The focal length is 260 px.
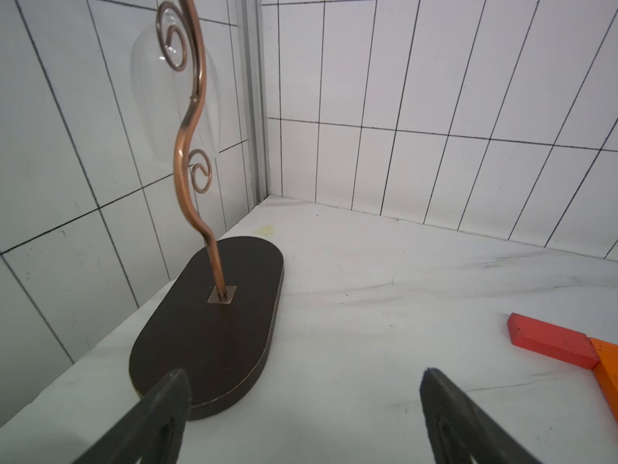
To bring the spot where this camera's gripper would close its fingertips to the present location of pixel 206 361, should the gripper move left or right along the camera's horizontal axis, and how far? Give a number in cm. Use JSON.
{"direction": "left", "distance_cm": 7.8}

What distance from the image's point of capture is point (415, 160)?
16.93 inches

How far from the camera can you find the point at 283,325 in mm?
259

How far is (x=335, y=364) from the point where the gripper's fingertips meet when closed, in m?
0.15

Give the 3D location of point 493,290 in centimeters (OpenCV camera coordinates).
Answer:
(21.6, 6.4, 31.7)

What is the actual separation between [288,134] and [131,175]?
273 mm

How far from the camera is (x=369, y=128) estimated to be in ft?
1.41

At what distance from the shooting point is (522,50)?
1.090 feet

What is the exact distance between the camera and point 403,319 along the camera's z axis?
10.81 inches

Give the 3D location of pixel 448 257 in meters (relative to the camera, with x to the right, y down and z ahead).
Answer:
(0.190, 0.033, 0.367)

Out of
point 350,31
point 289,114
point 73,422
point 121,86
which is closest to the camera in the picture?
point 73,422

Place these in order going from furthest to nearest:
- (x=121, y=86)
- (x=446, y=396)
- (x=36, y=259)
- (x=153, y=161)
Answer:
(x=153, y=161) > (x=121, y=86) > (x=36, y=259) > (x=446, y=396)

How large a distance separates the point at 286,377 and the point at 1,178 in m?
0.27

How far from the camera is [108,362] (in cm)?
21.8

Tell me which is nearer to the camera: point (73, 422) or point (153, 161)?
point (73, 422)

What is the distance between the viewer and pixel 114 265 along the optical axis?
0.29 m

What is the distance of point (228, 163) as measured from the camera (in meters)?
0.46

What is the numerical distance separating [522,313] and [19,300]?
1.588 ft

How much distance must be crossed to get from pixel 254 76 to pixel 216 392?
17.01 inches

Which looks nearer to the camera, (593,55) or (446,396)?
(446,396)

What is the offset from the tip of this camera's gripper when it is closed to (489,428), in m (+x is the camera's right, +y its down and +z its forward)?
(0.050, -0.004, -0.027)

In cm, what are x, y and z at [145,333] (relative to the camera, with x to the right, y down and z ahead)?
(-14.2, 8.2, 22.0)

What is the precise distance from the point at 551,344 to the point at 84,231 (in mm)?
454

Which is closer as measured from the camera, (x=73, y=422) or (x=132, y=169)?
(x=73, y=422)

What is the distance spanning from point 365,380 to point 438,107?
1.177 feet

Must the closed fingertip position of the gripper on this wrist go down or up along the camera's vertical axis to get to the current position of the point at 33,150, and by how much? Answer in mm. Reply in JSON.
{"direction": "up", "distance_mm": 113}

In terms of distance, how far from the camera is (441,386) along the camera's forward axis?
8.3 centimetres
